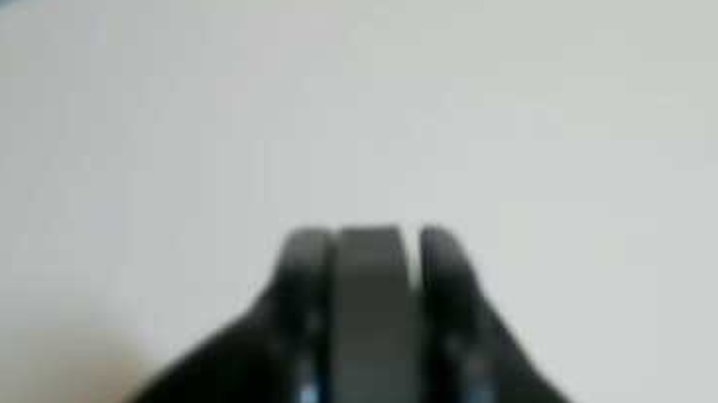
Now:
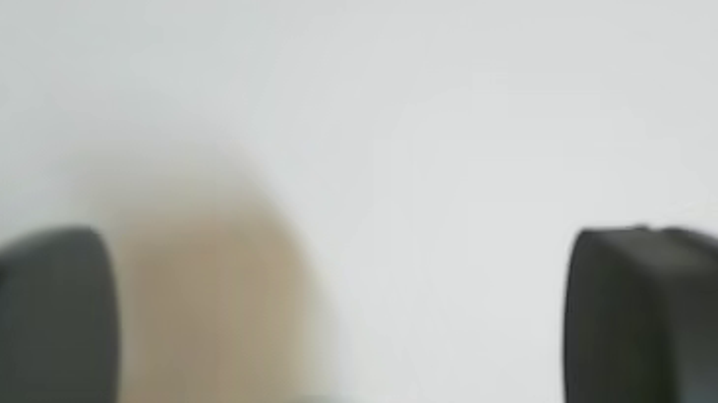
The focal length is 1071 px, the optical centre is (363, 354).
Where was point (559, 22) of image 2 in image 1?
[83, 281]
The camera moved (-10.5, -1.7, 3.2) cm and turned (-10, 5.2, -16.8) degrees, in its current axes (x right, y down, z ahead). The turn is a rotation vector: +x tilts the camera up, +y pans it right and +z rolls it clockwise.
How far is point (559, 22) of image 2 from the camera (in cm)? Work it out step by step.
Match in image 1: (83, 281)
Lens distortion: small
With the camera's turn undone = (83, 281) rotated by (10, -5.2, 16.8) degrees = (30, -12)
Shift in x = 30 - 559 = -529 px
Pixels from centre = 30 - 363 = -333 px
Depth = (focal length * move right - pixels from centre * move ahead) / shift = (1071 * (-10.5) - (-333) * 3.2) / (-529) = (-11245.5 - (-1065.6)) / (-529) = -10179.9 / (-529) = 19.2 cm
